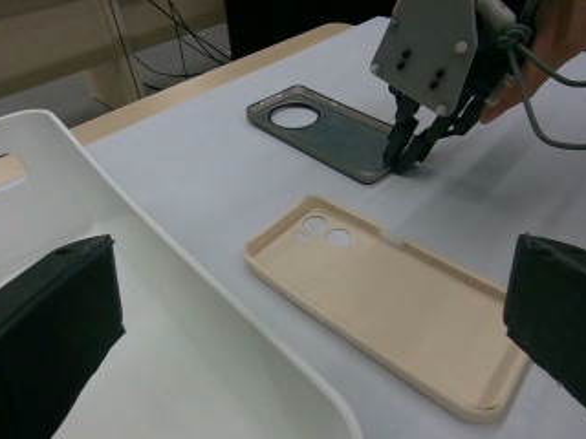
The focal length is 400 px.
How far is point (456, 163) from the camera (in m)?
0.340
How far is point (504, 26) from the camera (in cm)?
22.1
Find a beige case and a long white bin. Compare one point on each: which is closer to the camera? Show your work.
Beige case: at (411, 306), depth ≈ 23.4 cm
Long white bin: at (200, 377), depth ≈ 20.9 cm
Comparison: 20.9 < 23.4
Closer: long white bin
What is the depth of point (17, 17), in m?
1.323
